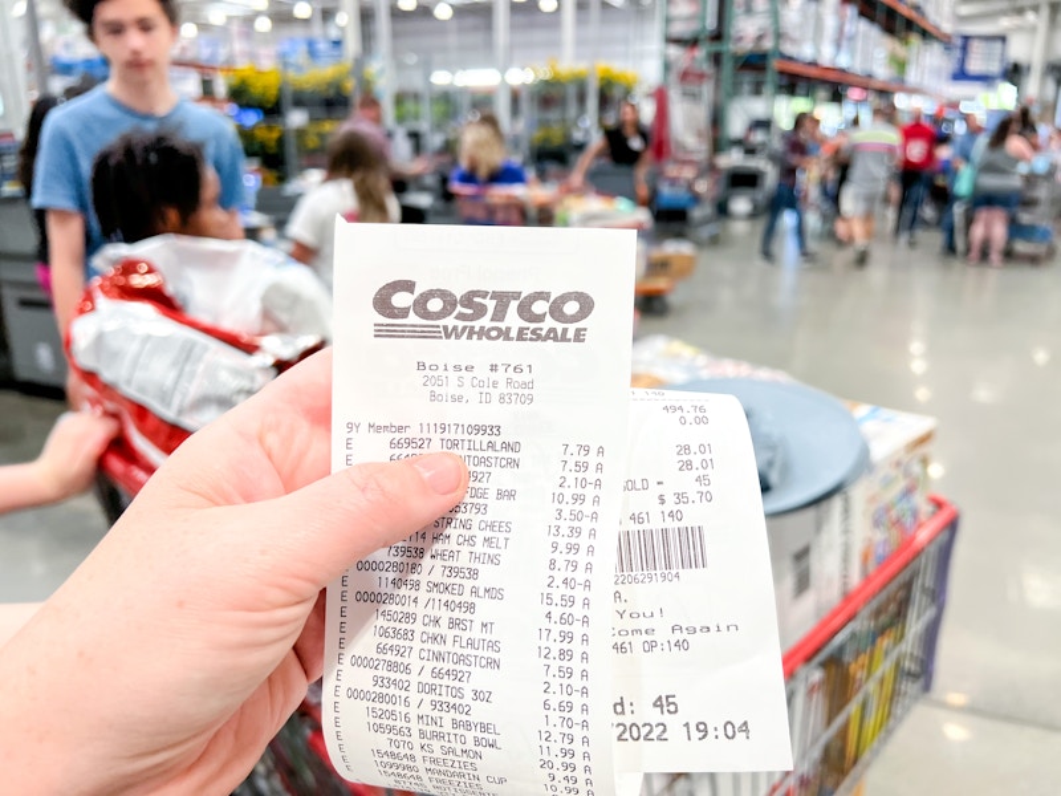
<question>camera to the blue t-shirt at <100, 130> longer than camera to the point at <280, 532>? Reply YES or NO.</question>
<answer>YES</answer>
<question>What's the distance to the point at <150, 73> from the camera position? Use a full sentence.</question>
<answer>The z-distance from the camera to the point at <150, 73> is 96.1 inches.</answer>
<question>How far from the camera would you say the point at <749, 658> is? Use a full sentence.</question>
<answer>The estimated depth of the point at <749, 658> from the camera is 44.5 inches.</answer>
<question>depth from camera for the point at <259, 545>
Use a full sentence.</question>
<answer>The camera sees the point at <259, 545> at a depth of 42.5 inches.</answer>
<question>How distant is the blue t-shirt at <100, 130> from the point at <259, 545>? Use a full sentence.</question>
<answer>Measured in 3D, the distance from the point at <259, 545> to the blue t-shirt at <100, 130> is 65.8 inches.</answer>
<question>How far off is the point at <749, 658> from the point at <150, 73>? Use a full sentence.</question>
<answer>The distance from the point at <150, 73> to the point at <749, 658> is 75.1 inches.</answer>
